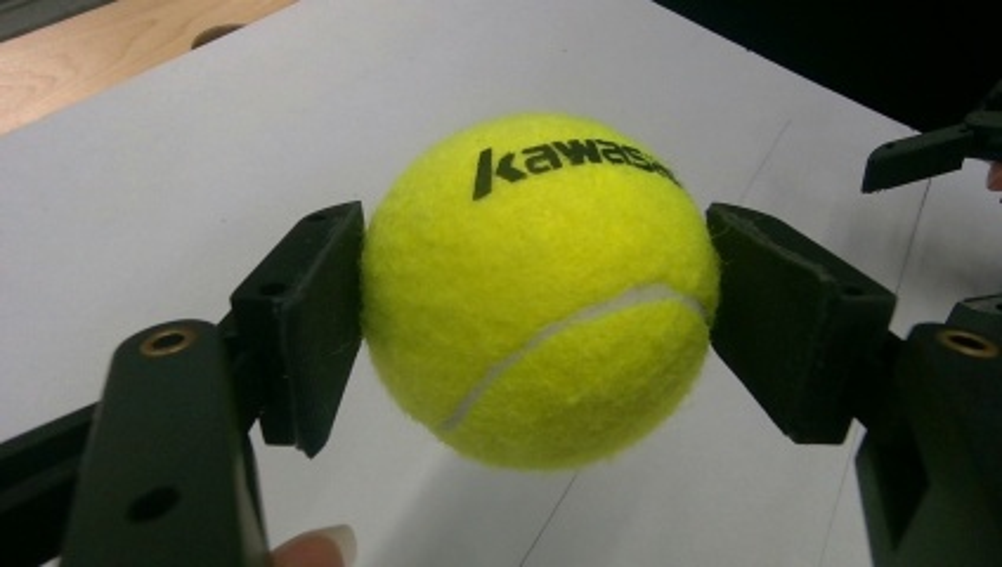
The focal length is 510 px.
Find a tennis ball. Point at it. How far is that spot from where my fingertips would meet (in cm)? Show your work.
Where the fingertips would meet: at (523, 261), depth ≈ 10.8 cm
Tennis ball: at (539, 277), depth ≈ 6.5 cm
Forward = object depth - fingertip depth = 6.5 - 10.8 = -4.3 cm
Right of the fingertips ≈ 0.0 cm
Down from the fingertips ≈ 0.4 cm
Distance = √(forward² + right² + down²) = √((-4.3)² + 0.0² + 0.4²) = 4.3 cm
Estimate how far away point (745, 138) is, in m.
0.33
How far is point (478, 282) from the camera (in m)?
0.07
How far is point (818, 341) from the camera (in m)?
0.07
